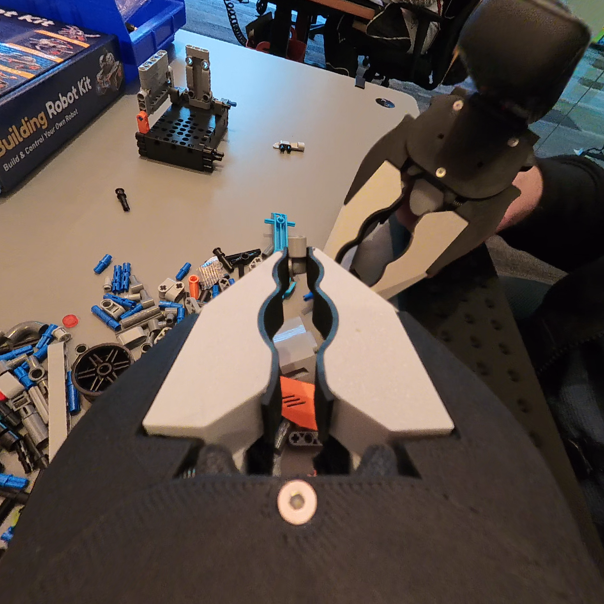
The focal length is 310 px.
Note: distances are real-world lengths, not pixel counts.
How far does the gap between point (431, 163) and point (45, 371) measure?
0.857 ft

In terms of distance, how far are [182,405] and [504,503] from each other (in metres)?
0.06

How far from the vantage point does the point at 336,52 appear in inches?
58.50

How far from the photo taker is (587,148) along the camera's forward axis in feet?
8.28

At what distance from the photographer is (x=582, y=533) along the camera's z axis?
0.18 m

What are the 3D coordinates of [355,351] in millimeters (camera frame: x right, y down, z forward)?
(14, 12, 82)

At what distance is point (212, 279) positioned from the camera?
0.24m

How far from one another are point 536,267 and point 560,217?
1641 millimetres

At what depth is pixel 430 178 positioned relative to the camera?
0.20 m

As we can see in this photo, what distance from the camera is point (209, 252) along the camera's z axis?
10.29 inches

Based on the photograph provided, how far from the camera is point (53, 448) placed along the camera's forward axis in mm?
160

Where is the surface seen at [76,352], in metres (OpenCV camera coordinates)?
(-0.135, 0.029, 0.188)

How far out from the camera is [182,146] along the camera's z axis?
11.67 inches

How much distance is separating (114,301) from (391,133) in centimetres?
22.0

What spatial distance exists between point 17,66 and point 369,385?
15.00 inches

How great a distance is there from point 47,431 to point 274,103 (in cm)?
46.0

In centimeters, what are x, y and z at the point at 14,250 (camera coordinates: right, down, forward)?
(-20.9, -3.8, 22.3)

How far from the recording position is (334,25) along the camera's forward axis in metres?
1.35
